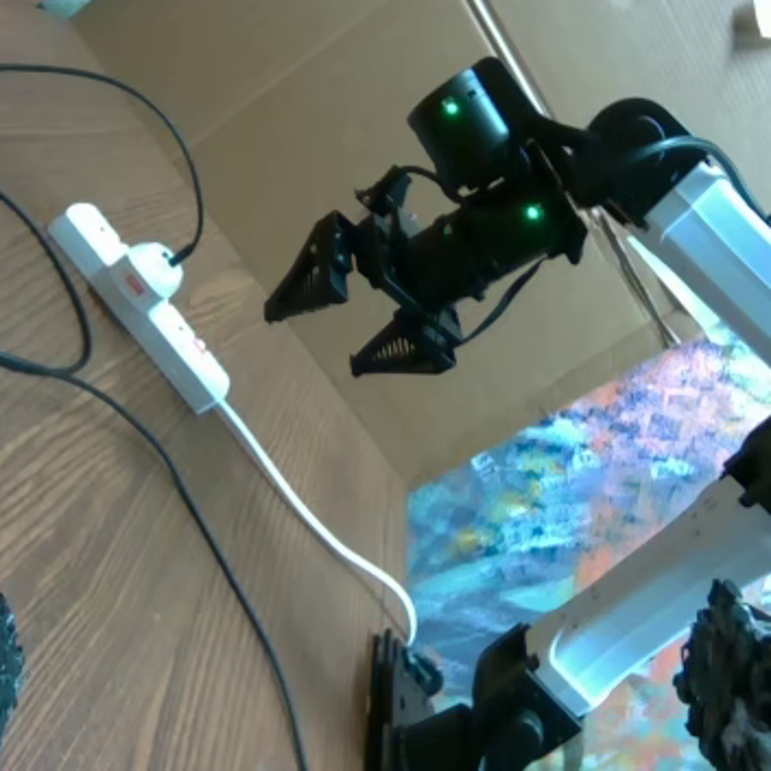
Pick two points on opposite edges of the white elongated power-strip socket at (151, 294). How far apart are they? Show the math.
Actual size ~ 20.3 cm
Endpoints: (76, 204), (228, 387)
Size in pixels = sqrt((228 - 76)**2 + (387 - 204)**2) = 238 px
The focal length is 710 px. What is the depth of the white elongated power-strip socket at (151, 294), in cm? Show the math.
Depth = focal length * actual size / size in pixels = 710 * 20.3 / 238 = 60.6 cm
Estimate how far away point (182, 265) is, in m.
0.80
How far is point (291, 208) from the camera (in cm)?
97.0
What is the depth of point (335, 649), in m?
0.62
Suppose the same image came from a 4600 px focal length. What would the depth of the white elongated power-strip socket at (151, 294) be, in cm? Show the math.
Depth = focal length * actual size / size in pixels = 4600 * 20.3 / 238 = 392.4 cm
